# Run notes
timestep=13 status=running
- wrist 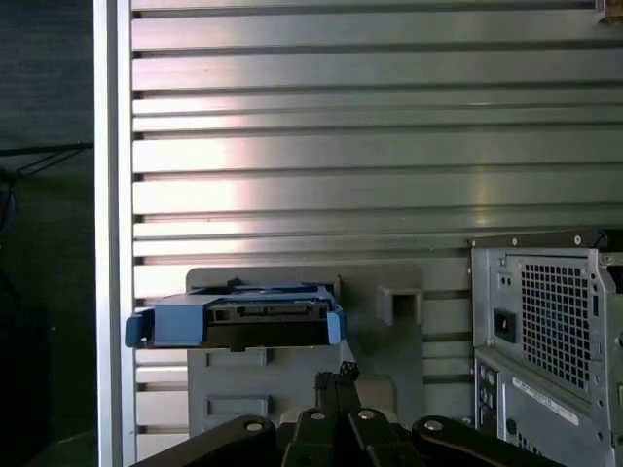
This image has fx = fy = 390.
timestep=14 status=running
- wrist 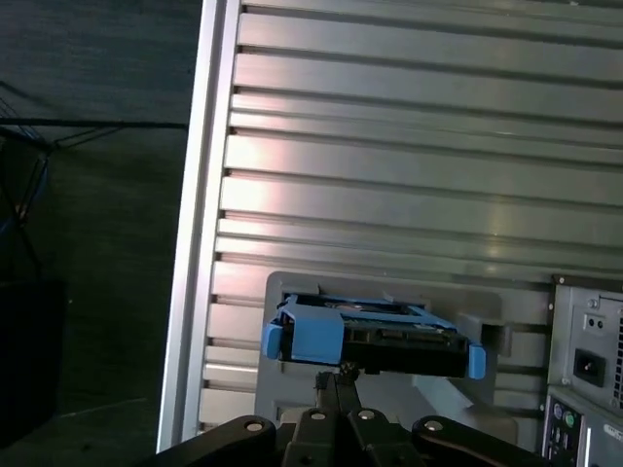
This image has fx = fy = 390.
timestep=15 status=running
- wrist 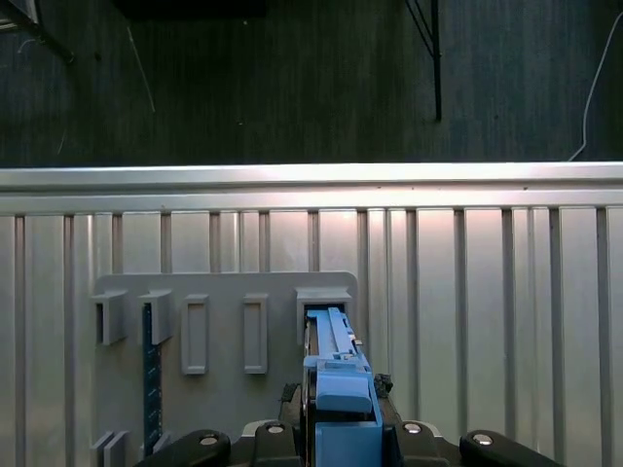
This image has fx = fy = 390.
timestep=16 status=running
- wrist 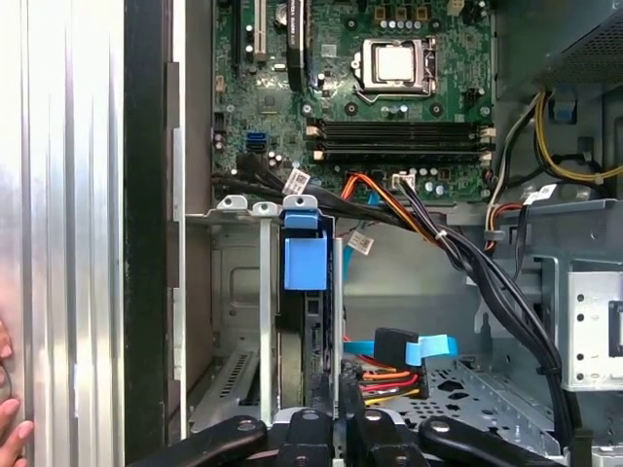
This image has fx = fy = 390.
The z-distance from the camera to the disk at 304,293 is 199 mm.
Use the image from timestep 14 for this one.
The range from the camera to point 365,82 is 364 mm.
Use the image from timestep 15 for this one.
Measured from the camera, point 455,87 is 1151 mm away.
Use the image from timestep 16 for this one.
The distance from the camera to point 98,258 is 349 mm.
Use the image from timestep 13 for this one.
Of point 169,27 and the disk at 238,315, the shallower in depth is the disk at 238,315.
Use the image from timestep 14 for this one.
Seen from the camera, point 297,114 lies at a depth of 364 mm.
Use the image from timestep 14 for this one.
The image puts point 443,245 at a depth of 361 mm.
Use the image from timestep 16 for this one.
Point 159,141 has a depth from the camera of 175 mm.
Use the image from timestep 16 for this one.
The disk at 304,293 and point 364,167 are 167 mm apart.
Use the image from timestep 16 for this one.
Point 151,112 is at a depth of 175 mm.
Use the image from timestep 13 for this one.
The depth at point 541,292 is 272 mm.
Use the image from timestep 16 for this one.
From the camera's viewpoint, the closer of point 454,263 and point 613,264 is point 613,264.
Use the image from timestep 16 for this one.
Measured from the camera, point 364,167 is 332 mm away.
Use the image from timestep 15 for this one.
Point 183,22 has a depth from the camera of 1146 mm.
